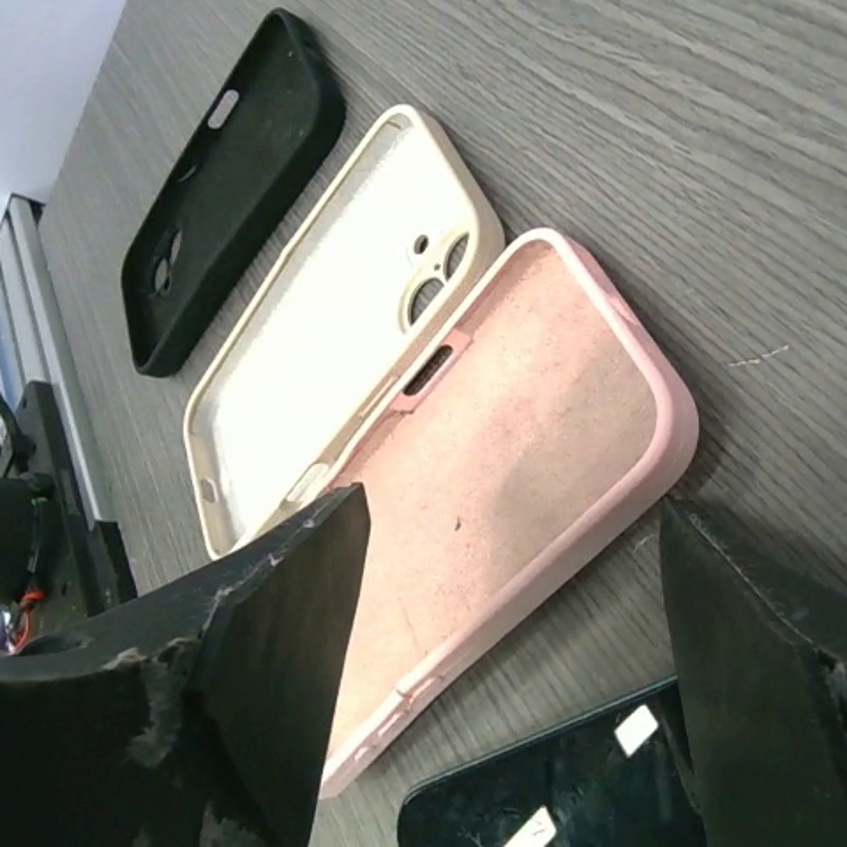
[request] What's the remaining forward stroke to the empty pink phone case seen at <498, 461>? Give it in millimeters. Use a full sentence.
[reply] The along-axis distance from the fingertips to the empty pink phone case seen at <498, 461> works out to 30 millimeters.
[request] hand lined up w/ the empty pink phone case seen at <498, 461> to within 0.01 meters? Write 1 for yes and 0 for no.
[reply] 0
